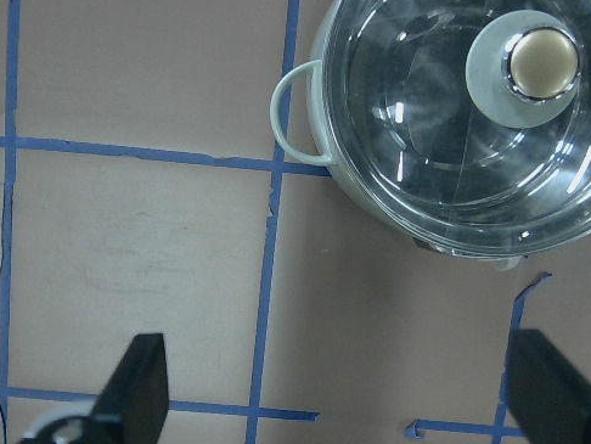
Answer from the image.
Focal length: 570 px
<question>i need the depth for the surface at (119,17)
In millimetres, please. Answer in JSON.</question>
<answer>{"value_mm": 486}</answer>
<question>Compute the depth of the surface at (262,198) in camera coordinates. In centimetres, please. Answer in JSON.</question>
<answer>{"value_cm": 51.4}</answer>
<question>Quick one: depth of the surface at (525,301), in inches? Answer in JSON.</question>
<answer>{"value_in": 21.0}</answer>
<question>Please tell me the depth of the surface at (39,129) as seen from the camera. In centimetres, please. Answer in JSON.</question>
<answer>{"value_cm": 49.9}</answer>
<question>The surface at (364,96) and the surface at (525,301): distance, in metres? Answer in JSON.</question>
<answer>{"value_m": 0.250}</answer>
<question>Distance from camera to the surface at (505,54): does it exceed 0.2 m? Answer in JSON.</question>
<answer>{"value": true}</answer>
